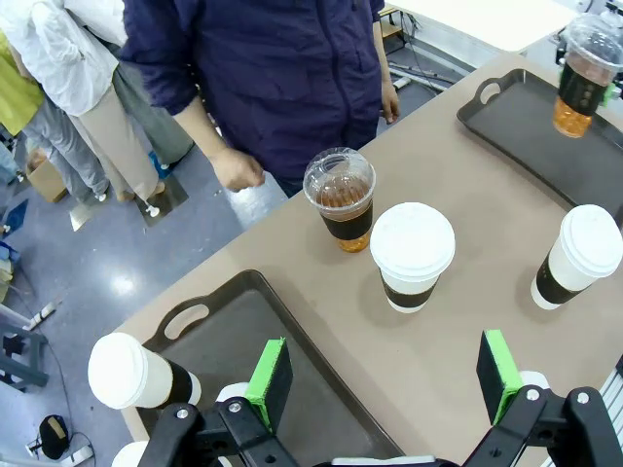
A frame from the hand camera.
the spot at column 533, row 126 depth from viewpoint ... 60 centimeters
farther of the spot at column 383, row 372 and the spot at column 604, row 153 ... the spot at column 604, row 153
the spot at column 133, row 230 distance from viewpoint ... 191 centimeters
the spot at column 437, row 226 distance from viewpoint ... 35 centimeters
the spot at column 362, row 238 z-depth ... 52 centimeters
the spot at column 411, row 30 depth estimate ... 231 centimeters
